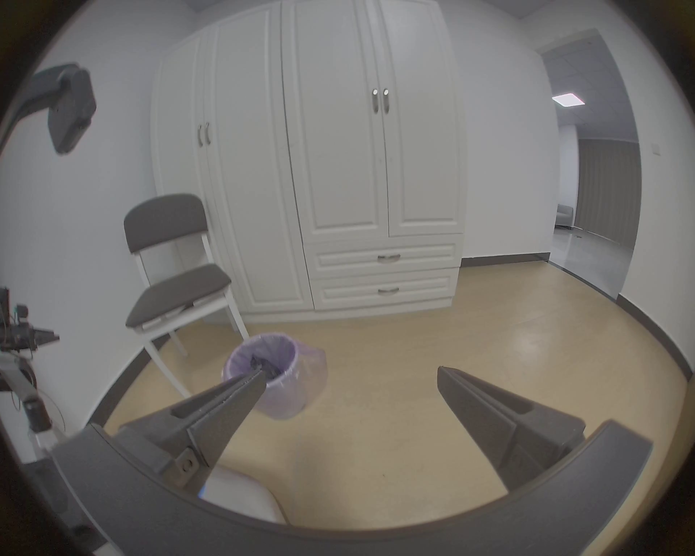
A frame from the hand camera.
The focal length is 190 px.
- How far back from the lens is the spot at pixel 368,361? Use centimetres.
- 75.4 cm or so.
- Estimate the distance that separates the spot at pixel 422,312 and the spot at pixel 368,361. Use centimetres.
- ~46.7 cm
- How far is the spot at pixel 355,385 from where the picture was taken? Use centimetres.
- Looks like 65.3 cm.
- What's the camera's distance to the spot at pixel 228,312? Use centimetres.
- The camera is 92.2 cm from the spot at pixel 228,312.
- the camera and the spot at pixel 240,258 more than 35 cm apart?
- Yes
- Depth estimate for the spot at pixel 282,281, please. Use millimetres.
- 926 mm.
